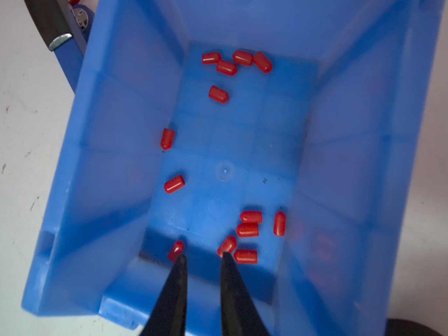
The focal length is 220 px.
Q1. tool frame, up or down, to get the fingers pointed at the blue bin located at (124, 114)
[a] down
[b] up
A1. [b] up

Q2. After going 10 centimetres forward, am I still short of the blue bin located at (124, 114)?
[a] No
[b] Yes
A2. [a] No

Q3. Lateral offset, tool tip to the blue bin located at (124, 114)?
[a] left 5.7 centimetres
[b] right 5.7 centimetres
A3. [a] left 5.7 centimetres

